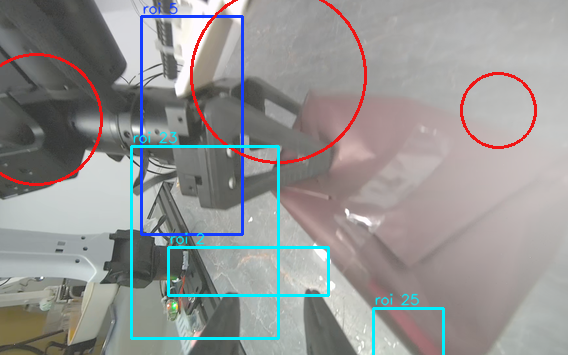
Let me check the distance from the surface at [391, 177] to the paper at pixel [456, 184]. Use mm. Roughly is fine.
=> Just about 25 millimetres.
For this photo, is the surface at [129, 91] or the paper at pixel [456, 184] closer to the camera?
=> The closer one is the paper at pixel [456, 184].
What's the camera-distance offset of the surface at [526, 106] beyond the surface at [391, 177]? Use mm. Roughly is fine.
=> The surface at [526, 106] sits 79 millimetres further back.
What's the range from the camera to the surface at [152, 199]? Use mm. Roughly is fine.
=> Its depth is about 689 millimetres.
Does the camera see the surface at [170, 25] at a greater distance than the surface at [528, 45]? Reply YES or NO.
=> NO
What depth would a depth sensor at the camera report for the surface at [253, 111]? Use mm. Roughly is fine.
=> I'd estimate 126 millimetres.
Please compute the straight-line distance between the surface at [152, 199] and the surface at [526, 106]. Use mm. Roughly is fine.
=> Around 809 millimetres.
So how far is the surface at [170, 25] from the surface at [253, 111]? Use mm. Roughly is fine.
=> Somewhere around 86 millimetres.
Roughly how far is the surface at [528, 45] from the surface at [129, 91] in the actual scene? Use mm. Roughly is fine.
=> It comes to 332 millimetres.
